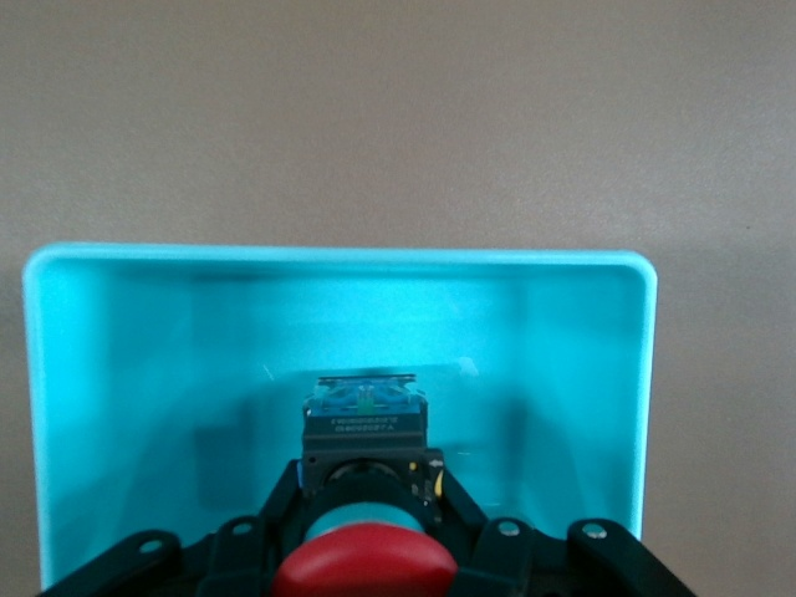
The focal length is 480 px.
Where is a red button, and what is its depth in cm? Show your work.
Position in the image: (368, 566)
Endpoints: (286, 559), (452, 559)
Apparent size = 452 - 286 = 166 px
Real size ≈ 3.1 cm
Distance = focal length × real size / apparent size = 480 × 3.1 / 166 = 9.0 cm
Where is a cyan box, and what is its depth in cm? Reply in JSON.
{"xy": [336, 258], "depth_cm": 11.6}
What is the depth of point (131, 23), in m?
0.165
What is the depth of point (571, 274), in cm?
13.5
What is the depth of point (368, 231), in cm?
17.7
